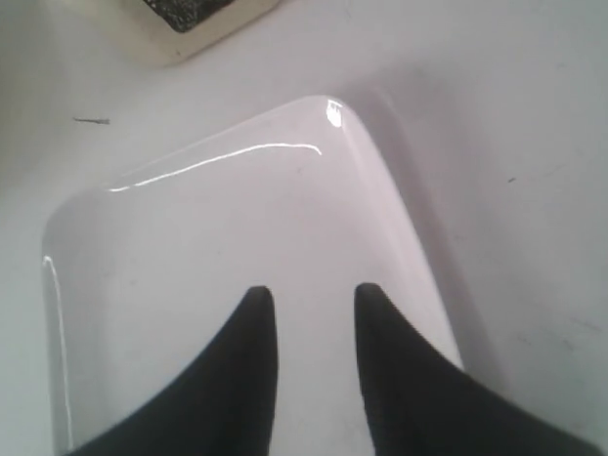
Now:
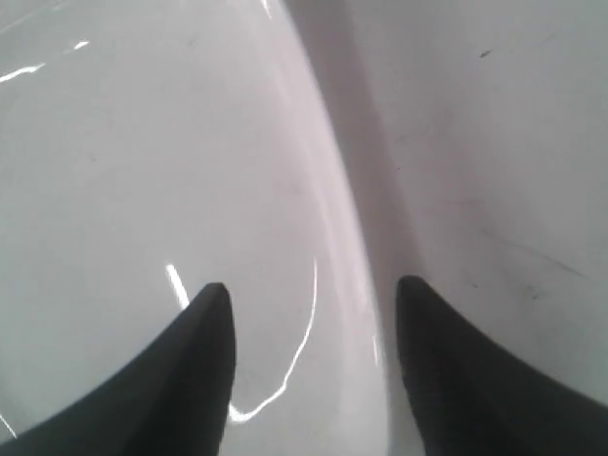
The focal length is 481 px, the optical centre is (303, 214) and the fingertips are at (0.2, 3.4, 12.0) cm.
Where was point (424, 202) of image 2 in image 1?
[481, 283]
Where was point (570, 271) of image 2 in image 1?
[595, 330]
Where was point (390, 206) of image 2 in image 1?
[455, 286]
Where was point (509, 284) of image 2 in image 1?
[550, 340]
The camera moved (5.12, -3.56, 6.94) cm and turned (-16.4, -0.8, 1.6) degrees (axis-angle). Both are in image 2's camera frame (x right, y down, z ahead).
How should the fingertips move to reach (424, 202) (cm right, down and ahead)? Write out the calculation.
Match in image 1: (481, 283)
Lens distortion: small
Without the rotation = (481, 283) rotated by (16.4, 0.8, -1.6) degrees = (489, 139)
Shift in x = 489 - 424 = 65 px
Pixels from centre = 489 - 303 = 186 px
Depth = (focal length · move right - pixels from centre · move ahead) / shift = (481 · 5.12 - 186 · 6.94) / 65 = (2462.72 - 1290.84) / 65 = 1171.88 / 65 = 18.0 cm
Right of the camera = (x - centre x) · depth / focal length = (424 - 303) · 18.0 / 481 = 4.5 cm
Down from the camera = (y - centre y) · depth / focal length = (202 - 214) · 18.0 / 481 = -0.4 cm
Offset = (right, down, depth) - fingertips = (4.5, -0.4, 18.0) - (0.2, 3.4, 12.0) = (4.3, -3.8, 6.0) cm
Between the fingers? no
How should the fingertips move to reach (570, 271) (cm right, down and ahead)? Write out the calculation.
Match in image 1: (595, 330)
Lens distortion: small
Without the rotation = (595, 330) rotated by (16.4, 0.8, -1.6) degrees = (598, 182)
Shift in y = 182 - 271 = -89 px
Pixels from centre = 182 - 214 = -32 px
Depth = (focal length · move down - pixels from centre · move ahead) / shift = (481 · (-3.56) - (-32) · 6.94) / (-89) = (-1712.36 - (-222.08)) / (-89) = -1490.28 / (-89) = 16.7 cm
Right of the camera = (x - centre x) · depth / focal length = (570 - 303) · 16.7 / 481 = 9.3 cm
Down from the camera = (y - centre y) · depth / focal length = (271 - 214) · 16.7 / 481 = 2.0 cm
Offset = (right, down, depth) - fingertips = (9.3, 2.0, 16.7) - (0.2, 3.4, 12.0) = (9.1, -1.4, 4.7) cm
Between the fingers? no
